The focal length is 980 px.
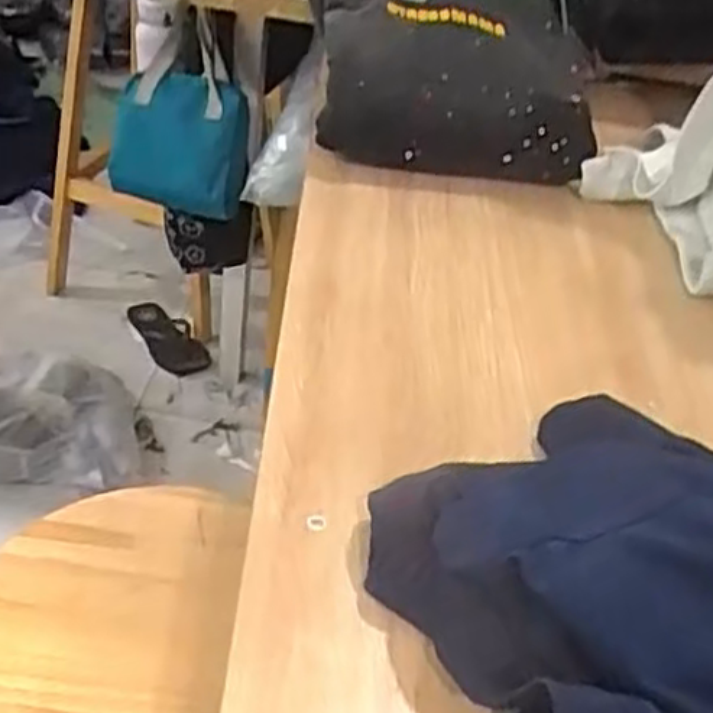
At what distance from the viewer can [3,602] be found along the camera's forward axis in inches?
27.30

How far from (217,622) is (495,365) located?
0.274 m

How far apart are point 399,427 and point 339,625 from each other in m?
0.164

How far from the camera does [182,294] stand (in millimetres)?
2101

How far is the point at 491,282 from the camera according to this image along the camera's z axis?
830mm

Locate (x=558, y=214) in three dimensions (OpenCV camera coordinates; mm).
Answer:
(182, -127, 904)

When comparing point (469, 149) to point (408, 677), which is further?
point (469, 149)

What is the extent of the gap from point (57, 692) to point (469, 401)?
1.126 feet

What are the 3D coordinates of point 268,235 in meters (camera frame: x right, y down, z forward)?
(-0.192, -0.263, 2.139)

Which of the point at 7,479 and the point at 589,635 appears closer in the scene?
the point at 589,635

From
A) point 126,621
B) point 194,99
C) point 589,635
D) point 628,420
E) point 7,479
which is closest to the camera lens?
point 589,635

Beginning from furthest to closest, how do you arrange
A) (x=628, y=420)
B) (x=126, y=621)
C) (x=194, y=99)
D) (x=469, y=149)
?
(x=194, y=99) > (x=469, y=149) > (x=126, y=621) > (x=628, y=420)

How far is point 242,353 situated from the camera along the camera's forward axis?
72.48 inches

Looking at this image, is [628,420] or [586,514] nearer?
[586,514]

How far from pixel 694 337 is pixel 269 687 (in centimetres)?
45.4

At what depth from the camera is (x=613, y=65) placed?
114.0 cm

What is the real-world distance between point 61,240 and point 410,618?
1.623 meters

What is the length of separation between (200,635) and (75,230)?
1448mm

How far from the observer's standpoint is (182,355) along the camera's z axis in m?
1.856

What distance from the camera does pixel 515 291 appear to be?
2.703 ft

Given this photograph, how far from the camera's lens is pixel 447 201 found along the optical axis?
0.908 m

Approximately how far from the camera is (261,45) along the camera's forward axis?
131.6cm

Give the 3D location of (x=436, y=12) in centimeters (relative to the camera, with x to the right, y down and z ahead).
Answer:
(7.9, -34.6, 101.3)
